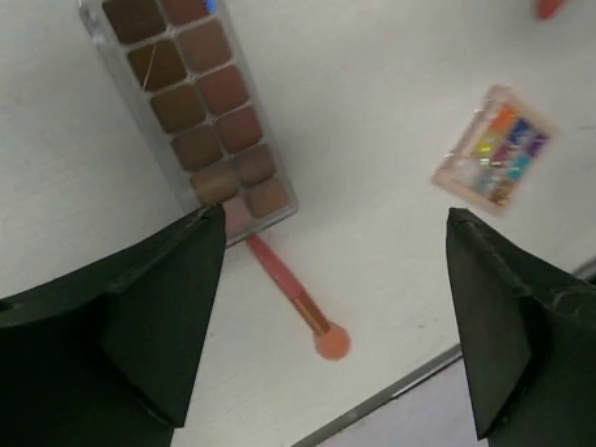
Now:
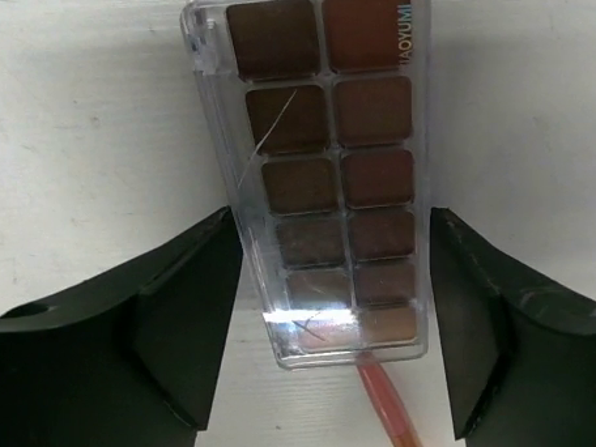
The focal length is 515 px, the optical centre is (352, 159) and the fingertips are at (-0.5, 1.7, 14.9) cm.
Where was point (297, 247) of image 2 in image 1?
[189, 154]
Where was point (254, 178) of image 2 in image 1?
[147, 110]
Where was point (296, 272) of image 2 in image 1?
[194, 173]
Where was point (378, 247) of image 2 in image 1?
[241, 139]
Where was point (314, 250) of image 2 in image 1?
[201, 152]
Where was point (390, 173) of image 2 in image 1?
[228, 84]
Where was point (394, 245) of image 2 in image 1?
[250, 134]
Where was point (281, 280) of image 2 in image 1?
[185, 180]
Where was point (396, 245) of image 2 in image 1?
[252, 133]
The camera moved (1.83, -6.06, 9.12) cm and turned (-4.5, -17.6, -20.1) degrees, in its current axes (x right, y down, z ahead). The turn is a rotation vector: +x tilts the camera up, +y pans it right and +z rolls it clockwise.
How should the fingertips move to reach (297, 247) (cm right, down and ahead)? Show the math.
Match in image 1: (189, 154)
Lens distortion: small
With the camera's turn undone = (189, 154) rotated by (4.5, 17.6, 20.1) degrees = (367, 88)
Disparity in y = 88 - 247 = -159 px
Pixels from centre = 88 - 159 = -71 px
Depth = (focal length · move down - pixels from centre · move ahead) / disparity = (515 · (-6.06) - (-71) · 9.12) / (-159) = (-3120.9 - (-647.52)) / (-159) = -2473.38 / (-159) = 15.6 cm
Right of the camera = (x - centre x) · depth / focal length = (297 - 352) · 15.6 / 515 = -1.7 cm
Down from the camera = (y - centre y) · depth / focal length = (247 - 159) · 15.6 / 515 = 2.7 cm
Offset = (right, down, depth) - fingertips = (-1.7, 2.7, 15.6) - (-0.5, 1.7, 14.9) = (-1.2, 1.0, 0.7) cm
Is that point where the fingertips would close? maybe
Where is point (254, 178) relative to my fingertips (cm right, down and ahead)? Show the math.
Match in image 1: (147, 110)
Lens distortion: small
With the camera's turn undone = (147, 110) rotated by (4.5, 17.6, 20.1) degrees = (345, 36)
Disparity in y = 36 - 178 = -142 px
Pixels from centre = 36 - 159 = -123 px
Depth = (focal length · move down - pixels from centre · move ahead) / disparity = (515 · (-6.06) - (-123) · 9.12) / (-142) = (-3120.9 - (-1121.76)) / (-142) = -1999.14 / (-142) = 14.1 cm
Right of the camera = (x - centre x) · depth / focal length = (254 - 352) · 14.1 / 515 = -2.7 cm
Down from the camera = (y - centre y) · depth / focal length = (178 - 159) · 14.1 / 515 = 0.5 cm
Offset = (right, down, depth) - fingertips = (-2.7, 0.5, 14.1) - (-0.5, 1.7, 14.9) = (-2.2, -1.2, -0.8) cm
Is that point where the fingertips would close? maybe
